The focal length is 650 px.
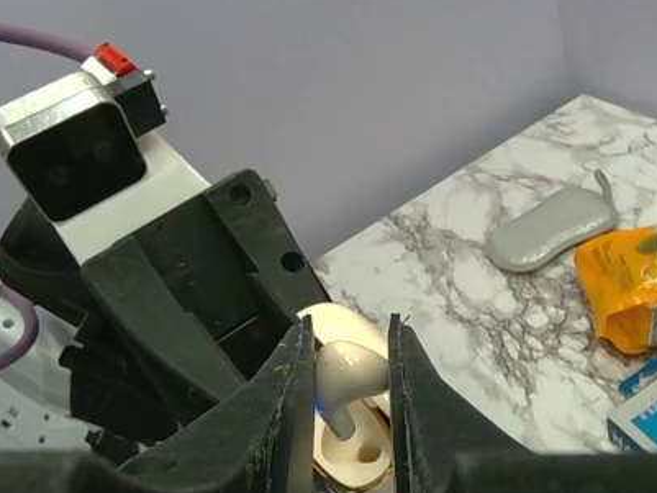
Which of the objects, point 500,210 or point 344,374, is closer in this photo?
point 344,374

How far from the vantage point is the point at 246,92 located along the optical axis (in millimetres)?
761

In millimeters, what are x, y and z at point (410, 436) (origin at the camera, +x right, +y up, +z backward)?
(11, -26, -86)

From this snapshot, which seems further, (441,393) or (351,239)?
(351,239)

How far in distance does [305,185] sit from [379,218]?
5.23 inches

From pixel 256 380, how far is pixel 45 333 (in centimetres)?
29.1

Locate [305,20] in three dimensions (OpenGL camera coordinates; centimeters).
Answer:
(-2.6, 26.2, -75.5)

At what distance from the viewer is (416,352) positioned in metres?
0.125

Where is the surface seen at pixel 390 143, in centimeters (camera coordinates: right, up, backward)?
(8.6, 14.0, -87.7)

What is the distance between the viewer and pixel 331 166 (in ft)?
2.798

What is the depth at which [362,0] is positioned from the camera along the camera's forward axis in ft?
2.543

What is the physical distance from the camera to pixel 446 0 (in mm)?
823

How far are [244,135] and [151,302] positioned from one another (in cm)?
58.3

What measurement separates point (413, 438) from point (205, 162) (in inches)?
28.37

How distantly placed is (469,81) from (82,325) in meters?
0.695

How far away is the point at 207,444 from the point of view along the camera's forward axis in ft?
0.275

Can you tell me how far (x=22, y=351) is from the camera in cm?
35.6

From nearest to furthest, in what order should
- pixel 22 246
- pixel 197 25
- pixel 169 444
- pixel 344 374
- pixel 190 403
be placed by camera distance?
pixel 169 444
pixel 344 374
pixel 190 403
pixel 22 246
pixel 197 25

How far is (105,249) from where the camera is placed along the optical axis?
228 mm

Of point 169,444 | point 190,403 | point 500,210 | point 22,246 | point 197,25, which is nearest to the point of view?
point 169,444

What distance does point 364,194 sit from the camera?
2.934 ft

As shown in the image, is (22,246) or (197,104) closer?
(22,246)

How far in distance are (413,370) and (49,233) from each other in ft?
0.774
